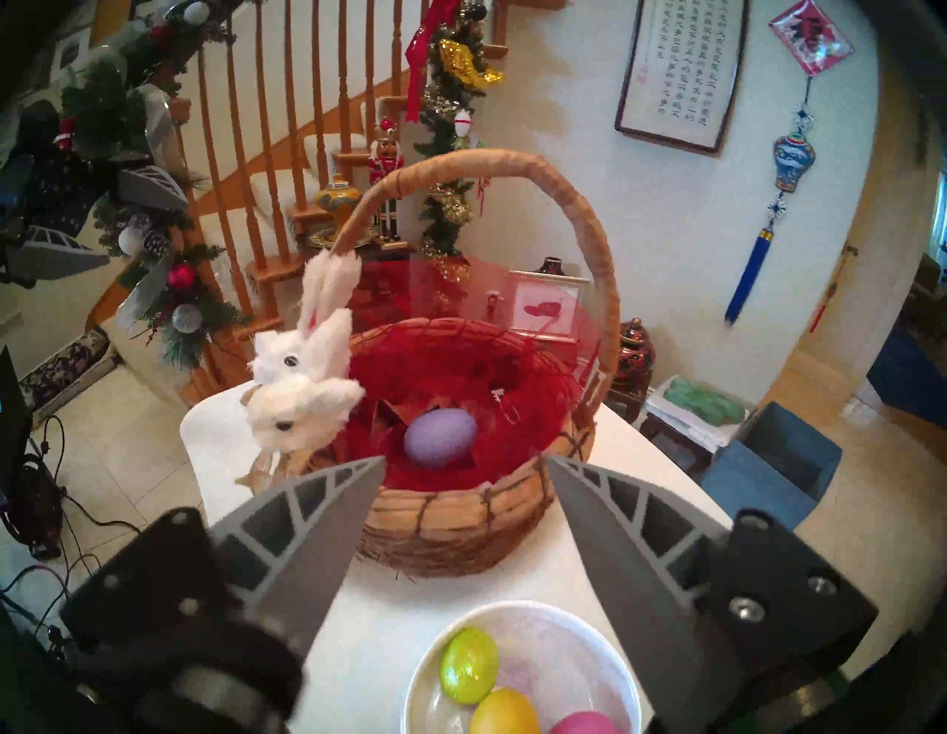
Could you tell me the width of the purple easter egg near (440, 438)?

5.3 centimeters

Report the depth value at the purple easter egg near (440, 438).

24.2 centimeters

